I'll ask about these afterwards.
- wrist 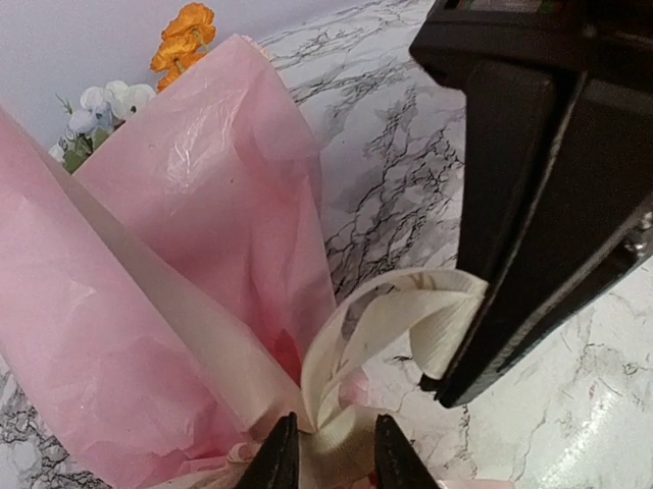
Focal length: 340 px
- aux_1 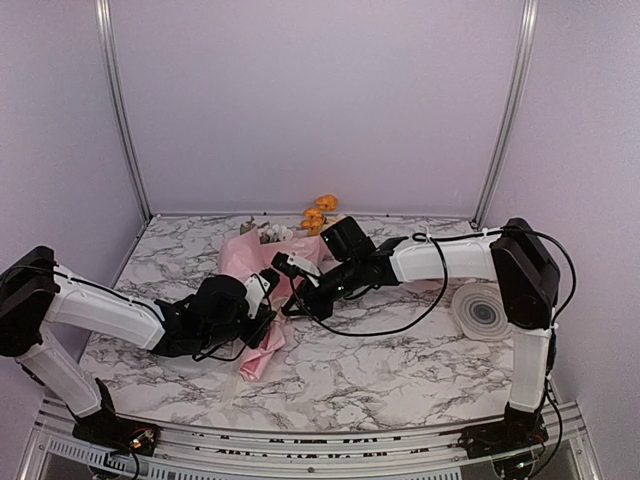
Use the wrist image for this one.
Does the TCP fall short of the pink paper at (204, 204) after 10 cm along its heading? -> Yes.
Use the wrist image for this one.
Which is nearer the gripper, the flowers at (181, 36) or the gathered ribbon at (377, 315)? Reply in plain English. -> Comparing the gathered ribbon at (377, 315) with the flowers at (181, 36), the fingertips are nearer to the gathered ribbon.
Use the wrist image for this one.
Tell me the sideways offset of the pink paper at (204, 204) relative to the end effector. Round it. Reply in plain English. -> Centering the tool tip on the pink paper at (204, 204) calls for a sideways translation of 8 cm to the left.
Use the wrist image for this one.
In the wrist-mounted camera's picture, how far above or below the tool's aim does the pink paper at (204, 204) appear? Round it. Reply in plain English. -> Relative to where the jaws point in the wrist view, the pink paper at (204, 204) is 3 cm up.
